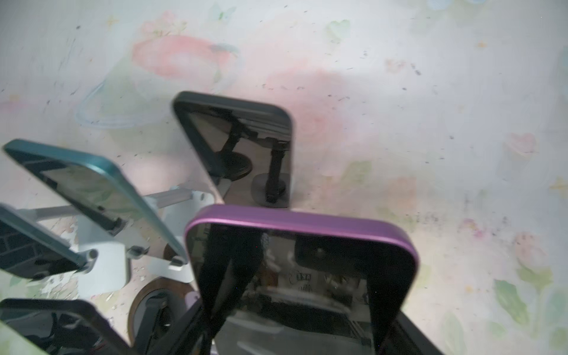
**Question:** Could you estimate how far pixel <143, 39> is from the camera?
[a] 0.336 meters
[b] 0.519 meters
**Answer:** a

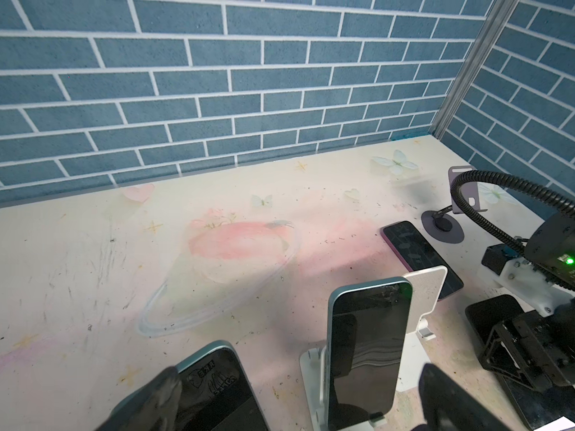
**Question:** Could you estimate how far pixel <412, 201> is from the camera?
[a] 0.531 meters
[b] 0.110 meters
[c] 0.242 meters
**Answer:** a

